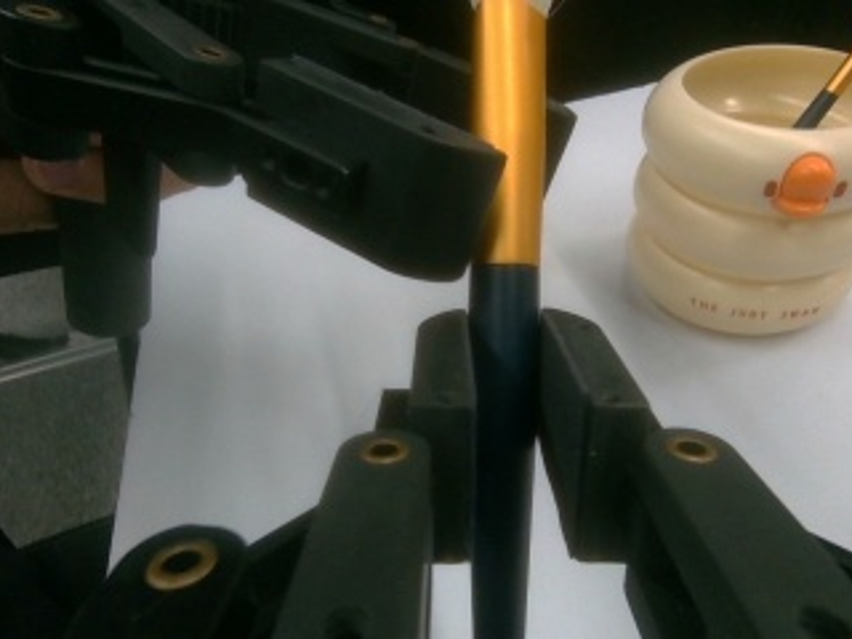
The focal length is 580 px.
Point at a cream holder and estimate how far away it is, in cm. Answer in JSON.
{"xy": [762, 193], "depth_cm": 20.9}
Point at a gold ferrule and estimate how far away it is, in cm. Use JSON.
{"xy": [517, 193], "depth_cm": 8.6}
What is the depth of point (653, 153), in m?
0.243
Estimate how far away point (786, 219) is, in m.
0.218
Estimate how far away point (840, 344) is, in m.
0.257
